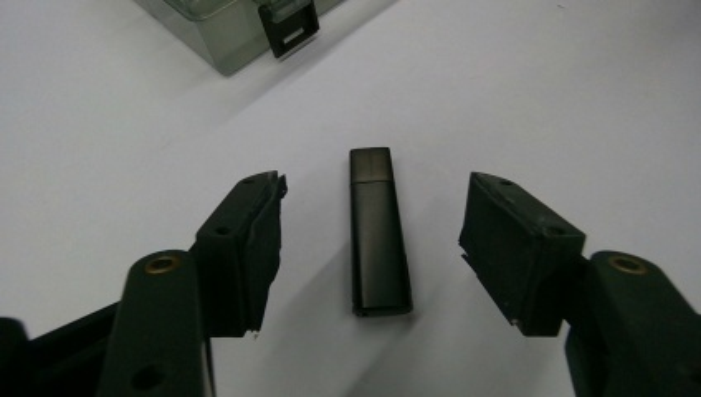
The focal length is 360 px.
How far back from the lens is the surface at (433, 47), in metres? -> 0.173
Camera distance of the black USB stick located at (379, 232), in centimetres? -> 12.0
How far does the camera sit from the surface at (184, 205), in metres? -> 0.139
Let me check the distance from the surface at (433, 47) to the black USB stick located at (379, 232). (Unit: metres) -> 0.105
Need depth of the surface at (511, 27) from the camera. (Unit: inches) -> 7.0
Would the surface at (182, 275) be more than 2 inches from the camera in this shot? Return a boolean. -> true
